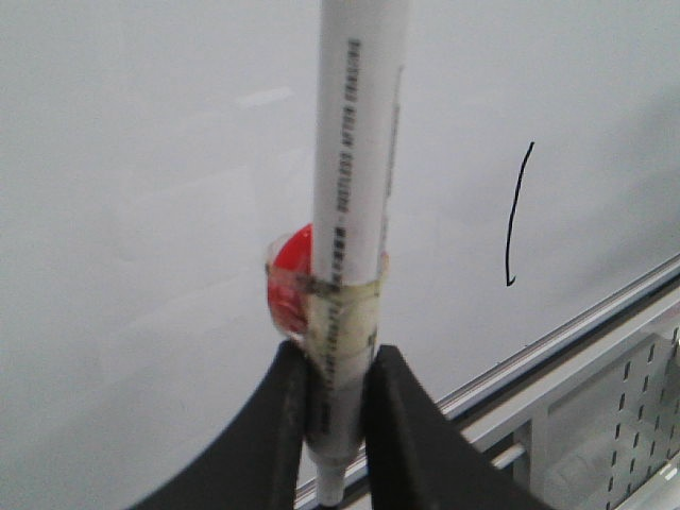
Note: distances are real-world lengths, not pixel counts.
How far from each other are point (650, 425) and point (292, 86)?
0.585 metres

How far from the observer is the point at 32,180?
0.637 feet

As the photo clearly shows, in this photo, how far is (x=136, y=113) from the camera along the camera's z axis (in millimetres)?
205

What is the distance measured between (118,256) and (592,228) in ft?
1.094

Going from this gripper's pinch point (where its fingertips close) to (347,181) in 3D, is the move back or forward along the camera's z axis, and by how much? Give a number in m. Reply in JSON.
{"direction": "back", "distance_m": 0.026}

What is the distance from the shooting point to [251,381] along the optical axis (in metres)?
0.276

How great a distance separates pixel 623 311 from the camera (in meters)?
0.479

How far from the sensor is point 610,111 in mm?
364

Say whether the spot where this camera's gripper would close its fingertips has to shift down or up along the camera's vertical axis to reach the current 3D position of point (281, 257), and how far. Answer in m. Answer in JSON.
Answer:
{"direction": "up", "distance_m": 0.028}

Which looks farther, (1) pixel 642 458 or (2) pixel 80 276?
(1) pixel 642 458

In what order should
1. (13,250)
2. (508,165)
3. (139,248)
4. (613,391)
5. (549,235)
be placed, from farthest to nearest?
(613,391) > (549,235) > (508,165) > (139,248) > (13,250)

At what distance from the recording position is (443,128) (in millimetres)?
291

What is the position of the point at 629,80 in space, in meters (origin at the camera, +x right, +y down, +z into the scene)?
(0.199, -0.106, 0.365)

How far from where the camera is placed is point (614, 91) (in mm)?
360

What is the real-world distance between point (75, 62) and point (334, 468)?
0.538 feet

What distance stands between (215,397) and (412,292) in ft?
0.420

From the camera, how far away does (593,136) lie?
14.29 inches

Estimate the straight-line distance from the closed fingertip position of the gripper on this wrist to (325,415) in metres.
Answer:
0.010

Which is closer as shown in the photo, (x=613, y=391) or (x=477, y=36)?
(x=477, y=36)

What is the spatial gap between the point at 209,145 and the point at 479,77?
158 millimetres

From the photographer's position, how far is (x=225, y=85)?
22.0 centimetres

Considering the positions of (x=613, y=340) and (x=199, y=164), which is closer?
(x=199, y=164)

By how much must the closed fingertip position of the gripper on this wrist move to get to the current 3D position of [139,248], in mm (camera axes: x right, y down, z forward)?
(-85, -27, 106)

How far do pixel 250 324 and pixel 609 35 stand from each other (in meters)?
0.289

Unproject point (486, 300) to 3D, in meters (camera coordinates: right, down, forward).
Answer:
(0.099, 0.045, 0.357)

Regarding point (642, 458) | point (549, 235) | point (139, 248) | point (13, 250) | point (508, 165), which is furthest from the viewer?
point (642, 458)

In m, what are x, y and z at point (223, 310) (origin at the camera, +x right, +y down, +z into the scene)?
(-0.057, 0.037, 0.254)
